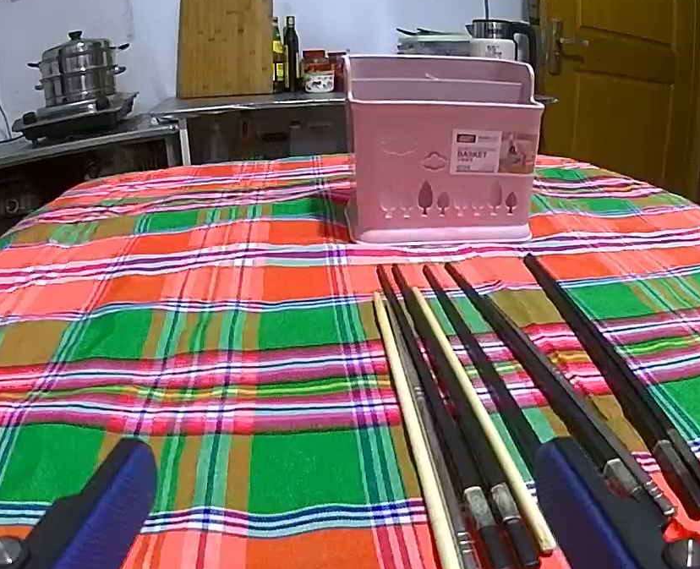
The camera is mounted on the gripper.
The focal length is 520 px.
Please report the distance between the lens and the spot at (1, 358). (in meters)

0.252 meters

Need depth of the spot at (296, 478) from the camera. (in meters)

0.184 meters

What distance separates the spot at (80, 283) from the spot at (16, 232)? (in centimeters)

19.0 centimeters

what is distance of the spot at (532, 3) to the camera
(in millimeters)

1700 millimeters

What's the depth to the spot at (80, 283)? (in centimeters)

33.2 centimeters

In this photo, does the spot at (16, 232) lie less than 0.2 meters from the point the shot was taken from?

nope

